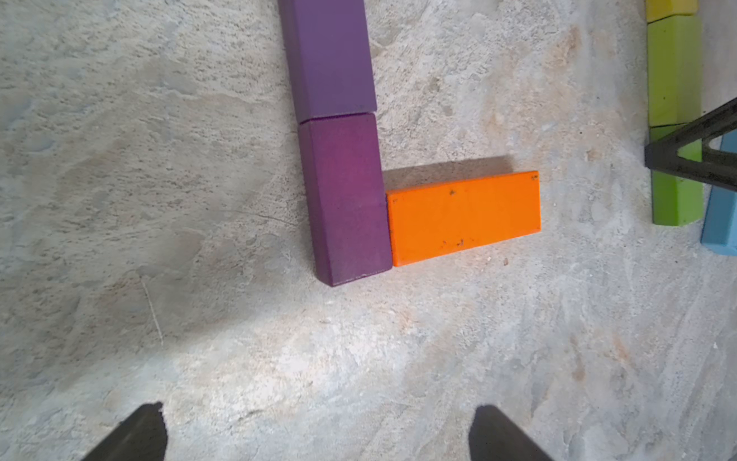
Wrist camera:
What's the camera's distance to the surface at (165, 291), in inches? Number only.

4.8

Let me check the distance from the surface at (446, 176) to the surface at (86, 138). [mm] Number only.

144

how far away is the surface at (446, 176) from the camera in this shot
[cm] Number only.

18.0

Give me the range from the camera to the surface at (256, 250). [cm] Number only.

13.6

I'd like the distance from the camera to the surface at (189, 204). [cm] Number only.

12.2

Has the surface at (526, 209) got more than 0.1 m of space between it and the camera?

yes

